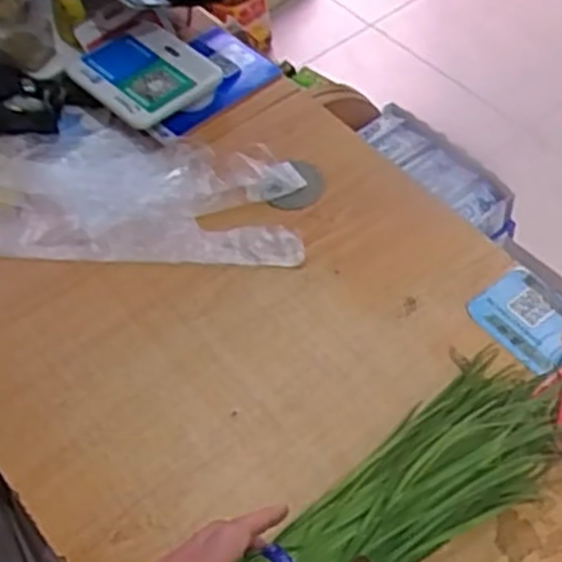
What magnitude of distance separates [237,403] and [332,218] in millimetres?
221

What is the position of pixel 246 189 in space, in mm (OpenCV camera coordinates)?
(-34, -93, 867)

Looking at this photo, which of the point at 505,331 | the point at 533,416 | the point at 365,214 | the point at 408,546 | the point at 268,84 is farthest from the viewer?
the point at 268,84

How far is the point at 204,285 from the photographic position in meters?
0.808

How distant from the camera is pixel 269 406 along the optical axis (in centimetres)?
73.1

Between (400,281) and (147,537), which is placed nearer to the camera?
(147,537)

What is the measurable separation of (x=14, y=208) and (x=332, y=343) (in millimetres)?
355

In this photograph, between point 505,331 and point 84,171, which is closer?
point 505,331

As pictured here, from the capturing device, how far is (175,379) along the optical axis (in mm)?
751

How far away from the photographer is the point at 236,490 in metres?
0.685

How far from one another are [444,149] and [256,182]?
0.274 m

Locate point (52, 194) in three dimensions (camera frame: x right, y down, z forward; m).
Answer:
(-0.230, -0.087, 0.885)

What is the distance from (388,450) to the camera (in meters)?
0.643

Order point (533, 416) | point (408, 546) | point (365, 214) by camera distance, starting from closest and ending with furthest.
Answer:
point (408, 546)
point (533, 416)
point (365, 214)

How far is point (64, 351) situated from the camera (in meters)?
0.781

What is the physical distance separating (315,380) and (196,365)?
108 mm

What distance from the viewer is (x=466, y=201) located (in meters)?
0.961

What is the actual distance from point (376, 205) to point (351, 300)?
0.121m

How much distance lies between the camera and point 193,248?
0.835 m

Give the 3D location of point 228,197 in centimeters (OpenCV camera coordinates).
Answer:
(-5.3, -8.4, 86.6)

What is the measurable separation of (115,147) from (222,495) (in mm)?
410

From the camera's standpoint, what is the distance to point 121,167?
90.5cm

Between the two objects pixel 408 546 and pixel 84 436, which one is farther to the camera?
pixel 84 436
